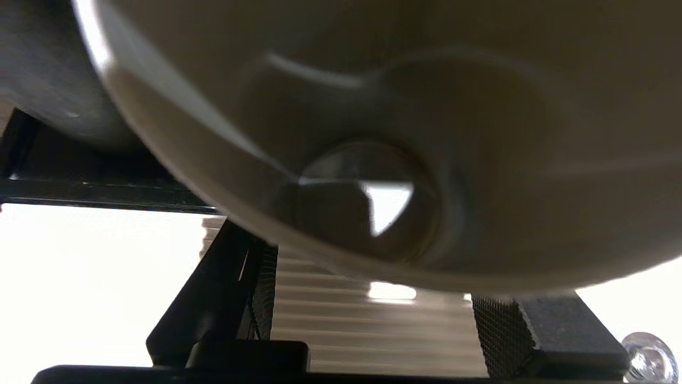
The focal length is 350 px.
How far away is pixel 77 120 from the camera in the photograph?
0.12m

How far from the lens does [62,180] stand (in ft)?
0.50

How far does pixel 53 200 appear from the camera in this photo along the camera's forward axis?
0.490ft

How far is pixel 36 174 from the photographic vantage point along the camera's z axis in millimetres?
153

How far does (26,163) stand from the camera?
15.4 centimetres

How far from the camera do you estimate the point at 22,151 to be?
156mm

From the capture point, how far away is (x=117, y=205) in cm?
15.1
